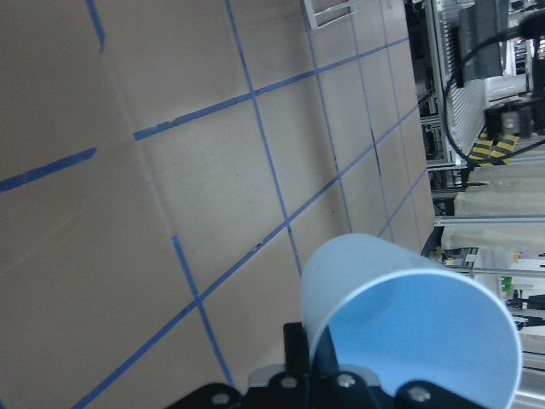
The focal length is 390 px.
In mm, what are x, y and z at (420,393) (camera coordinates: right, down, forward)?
(38, 49, 104)

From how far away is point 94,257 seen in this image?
43.6cm

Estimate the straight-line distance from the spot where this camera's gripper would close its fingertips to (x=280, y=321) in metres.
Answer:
0.585

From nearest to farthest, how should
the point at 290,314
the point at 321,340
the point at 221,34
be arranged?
the point at 321,340
the point at 221,34
the point at 290,314

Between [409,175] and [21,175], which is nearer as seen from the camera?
[21,175]

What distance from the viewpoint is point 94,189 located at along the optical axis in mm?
438

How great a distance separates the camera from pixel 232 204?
0.626m

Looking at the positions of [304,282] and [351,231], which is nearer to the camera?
[304,282]

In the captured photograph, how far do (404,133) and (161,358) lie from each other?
110.8cm

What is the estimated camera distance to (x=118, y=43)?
467 millimetres

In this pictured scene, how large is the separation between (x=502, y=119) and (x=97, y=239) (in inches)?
16.93

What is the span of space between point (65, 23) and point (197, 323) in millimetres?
401

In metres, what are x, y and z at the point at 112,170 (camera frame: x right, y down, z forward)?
(-0.188, -0.041, 0.457)

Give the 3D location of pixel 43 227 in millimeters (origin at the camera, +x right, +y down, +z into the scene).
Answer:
(-231, 22, 392)

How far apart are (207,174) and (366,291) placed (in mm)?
405

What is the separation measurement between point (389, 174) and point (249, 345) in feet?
2.514

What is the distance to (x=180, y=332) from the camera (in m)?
0.531

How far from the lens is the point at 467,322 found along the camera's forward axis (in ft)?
0.558

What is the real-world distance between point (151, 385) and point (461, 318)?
1.418ft

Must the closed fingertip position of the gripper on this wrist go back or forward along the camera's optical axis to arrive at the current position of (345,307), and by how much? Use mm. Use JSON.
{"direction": "forward", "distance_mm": 58}

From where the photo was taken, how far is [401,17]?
4.351 feet

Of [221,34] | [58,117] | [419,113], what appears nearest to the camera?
[58,117]

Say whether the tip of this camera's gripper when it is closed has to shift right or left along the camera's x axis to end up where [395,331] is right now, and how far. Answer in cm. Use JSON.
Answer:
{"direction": "right", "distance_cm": 5.0}

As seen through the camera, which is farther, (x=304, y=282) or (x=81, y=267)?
(x=81, y=267)

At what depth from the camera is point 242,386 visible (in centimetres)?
63.1

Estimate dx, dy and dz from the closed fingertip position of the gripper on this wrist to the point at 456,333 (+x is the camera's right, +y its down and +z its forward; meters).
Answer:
(0.068, -0.001, 0.015)

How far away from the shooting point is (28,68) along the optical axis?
385 mm
